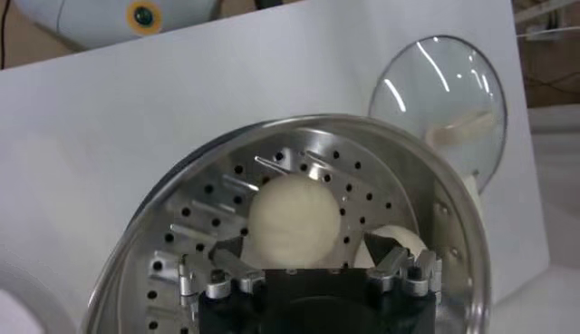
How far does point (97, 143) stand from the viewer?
13.29 inches

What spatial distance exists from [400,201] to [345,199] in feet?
0.20

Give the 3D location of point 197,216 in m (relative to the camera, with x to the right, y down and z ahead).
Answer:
(-0.075, 0.034, 0.234)

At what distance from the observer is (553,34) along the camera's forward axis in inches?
49.73

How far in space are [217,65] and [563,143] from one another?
4.709ft

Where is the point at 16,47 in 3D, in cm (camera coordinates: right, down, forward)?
(-82.1, -37.1, 88.3)

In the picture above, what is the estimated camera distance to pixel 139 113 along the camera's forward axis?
35.0cm

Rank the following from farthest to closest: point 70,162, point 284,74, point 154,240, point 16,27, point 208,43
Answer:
point 16,27
point 284,74
point 208,43
point 70,162
point 154,240

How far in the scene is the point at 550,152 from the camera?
1157 mm

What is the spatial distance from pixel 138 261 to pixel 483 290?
283mm

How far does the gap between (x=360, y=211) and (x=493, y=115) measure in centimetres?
30.6

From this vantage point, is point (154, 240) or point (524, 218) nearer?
point (154, 240)

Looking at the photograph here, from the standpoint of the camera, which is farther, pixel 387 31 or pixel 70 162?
pixel 387 31

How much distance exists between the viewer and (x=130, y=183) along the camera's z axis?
0.35m

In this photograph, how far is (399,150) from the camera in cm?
23.7

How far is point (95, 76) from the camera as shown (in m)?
0.33

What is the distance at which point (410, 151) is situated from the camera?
0.22 meters

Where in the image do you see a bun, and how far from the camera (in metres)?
[294, 221], 0.230 metres
